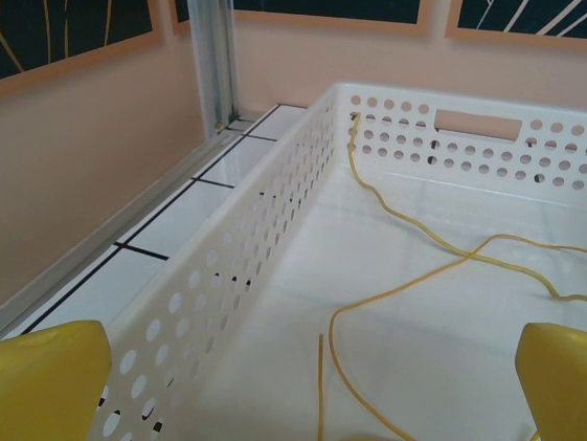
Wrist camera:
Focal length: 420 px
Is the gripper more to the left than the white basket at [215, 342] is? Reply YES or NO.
NO.
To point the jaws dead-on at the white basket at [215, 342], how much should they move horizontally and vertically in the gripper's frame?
Left: 4.9 centimeters and down: 9.3 centimeters.
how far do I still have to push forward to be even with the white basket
8.8 centimeters.
